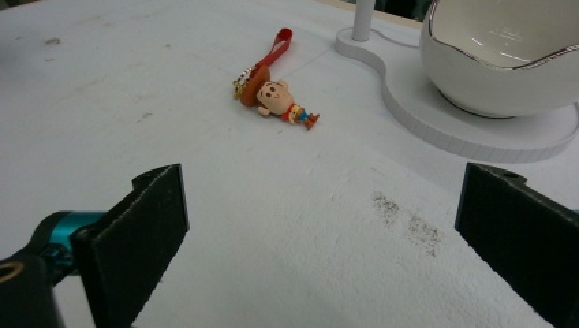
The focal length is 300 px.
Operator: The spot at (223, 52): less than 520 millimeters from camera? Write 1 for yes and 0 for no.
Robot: 1
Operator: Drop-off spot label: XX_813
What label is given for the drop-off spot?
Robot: The drop-off spot is labelled XX_813.
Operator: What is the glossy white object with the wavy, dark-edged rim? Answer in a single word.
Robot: Bowl
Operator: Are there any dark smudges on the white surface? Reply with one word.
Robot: Yes
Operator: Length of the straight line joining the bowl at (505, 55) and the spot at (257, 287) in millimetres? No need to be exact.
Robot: Measured point to point, the bowl at (505, 55) and the spot at (257, 287) are 281 millimeters apart.
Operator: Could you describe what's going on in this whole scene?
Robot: A small toy figure in a brown hat, attached to a red strap, lies on a scuffed white surface. Behind it to the right, a glossy white dish with a wavy rim sits on a white base with a curved edge. Two dark gripper jaws reach in from the left and right sides of the view.
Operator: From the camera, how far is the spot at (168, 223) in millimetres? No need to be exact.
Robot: From the viewpoint of this photo, the spot at (168, 223) is 81 millimeters away.
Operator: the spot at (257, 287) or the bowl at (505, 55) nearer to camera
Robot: Weighing the spot at (257, 287) against the bowl at (505, 55) for camera distance, the nearer is the spot at (257, 287).
